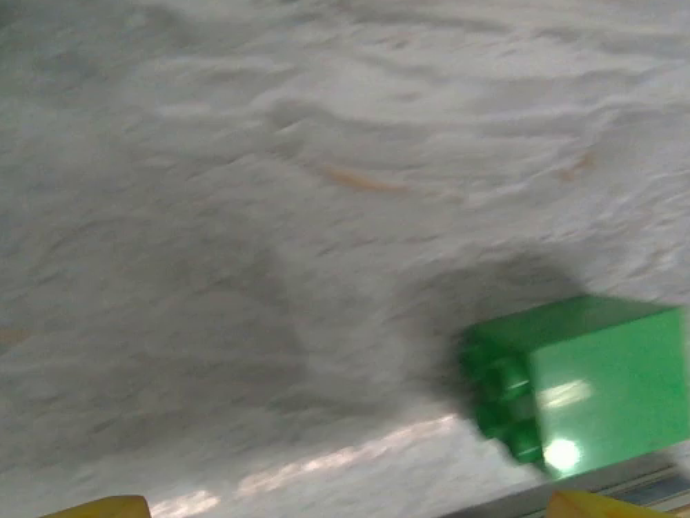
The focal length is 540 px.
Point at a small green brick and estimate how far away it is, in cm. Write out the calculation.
Pixel: (581, 380)
Edges: (477, 412), (686, 355)
Size in pixels = sqrt((686 - 477)^2 + (412 - 355)^2) = 217 px
Real size ≈ 4.9 cm
Distance from the camera = focal length * real size / size in pixels = 540 * 4.9 / 217 = 12.2 cm
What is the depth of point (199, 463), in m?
0.134
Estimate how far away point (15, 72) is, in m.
0.114
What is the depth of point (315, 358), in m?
0.136
